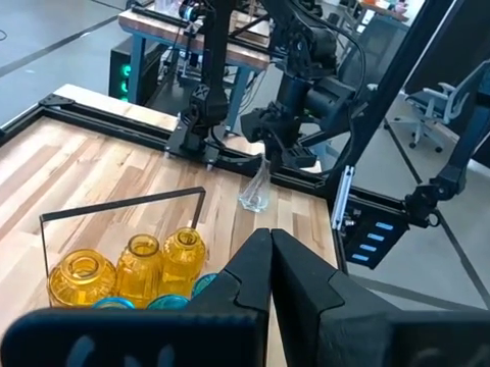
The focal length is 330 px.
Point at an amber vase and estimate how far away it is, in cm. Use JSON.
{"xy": [140, 260], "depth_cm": 38.6}
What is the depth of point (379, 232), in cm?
89.9
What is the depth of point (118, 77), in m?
2.230
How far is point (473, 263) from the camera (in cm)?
241.6
